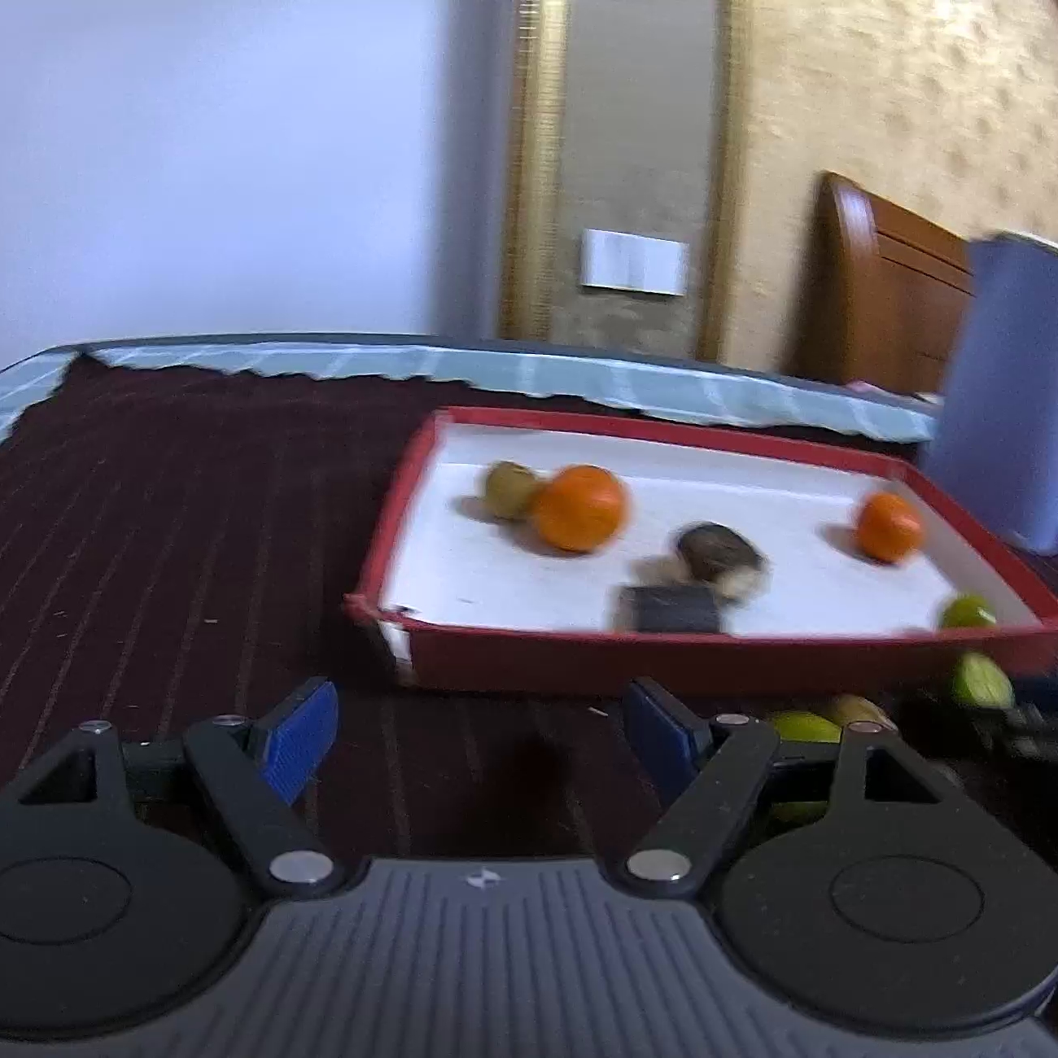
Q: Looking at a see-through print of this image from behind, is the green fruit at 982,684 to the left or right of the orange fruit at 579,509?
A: Left.
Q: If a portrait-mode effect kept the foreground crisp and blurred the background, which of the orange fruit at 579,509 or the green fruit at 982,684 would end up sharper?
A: The green fruit.
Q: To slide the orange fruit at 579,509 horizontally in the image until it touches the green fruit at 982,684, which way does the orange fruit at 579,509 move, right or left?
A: Right.
